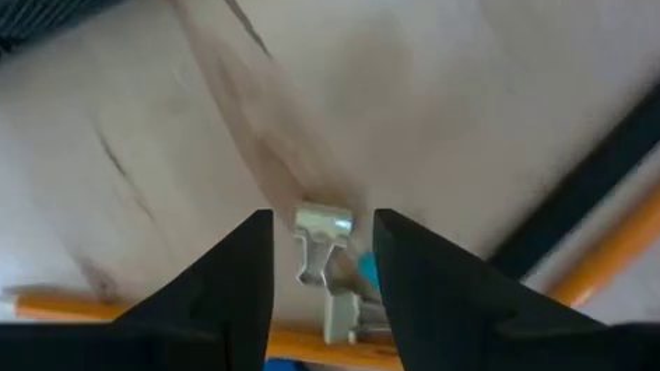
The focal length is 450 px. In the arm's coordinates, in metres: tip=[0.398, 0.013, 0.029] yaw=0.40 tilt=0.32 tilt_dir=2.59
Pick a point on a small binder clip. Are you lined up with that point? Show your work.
Small binder clip: pixel (325, 261)
Going straight down, the gripper lands at: (332, 211)
Gap right in the picture ≈ -0.002 m
Gap up in the picture ≈ -0.015 m
Picture right, in the arm's axes = (cos(yaw), sin(yaw)) = (cos(0.40), sin(0.40)) = (0.921, 0.389)
Picture up, in the arm's axes = (-sin(yaw), cos(yaw)) = (-0.389, 0.921)
Move = gap right · picture right + gap up · picture up = -0.002 · (0.921, 0.389) + (-0.015) · (-0.389, 0.921) = (0.004, -0.015) m
Target = tip + move = (0.398, 0.013) + (0.004, -0.015) = (0.402, -0.002) m
Distance to move = √(0.004² + (-0.015)²) = 0.016 m
Lined up (within 0.02 m)? 0.016 < 0.02, so yes
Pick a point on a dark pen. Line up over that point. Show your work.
Dark pen: pixel (629, 153)
Going straight down, the gripper lands at: (332, 211)
Gap right in the picture ≈ 0.076 m
Gap up in the picture ≈ 0.018 m
Picture right, in the arm's axes = (cos(yaw), sin(yaw)) = (cos(0.40), sin(0.40)) = (0.921, 0.389)
Picture up, in the arm's axes = (-sin(yaw), cos(yaw)) = (-0.389, 0.921)
Move = gap right · picture right + gap up · picture up = 0.076 · (0.921, 0.389) + 0.018 · (-0.389, 0.921) = (0.063, 0.046) m
Target = tip + move = (0.398, 0.013) + (0.063, 0.046) = (0.461, 0.059) m
Distance to move = √(0.063² + 0.046²) = 0.078 m
Already lined up (within 0.02 m)? 0.078 ≥ 0.02, so no
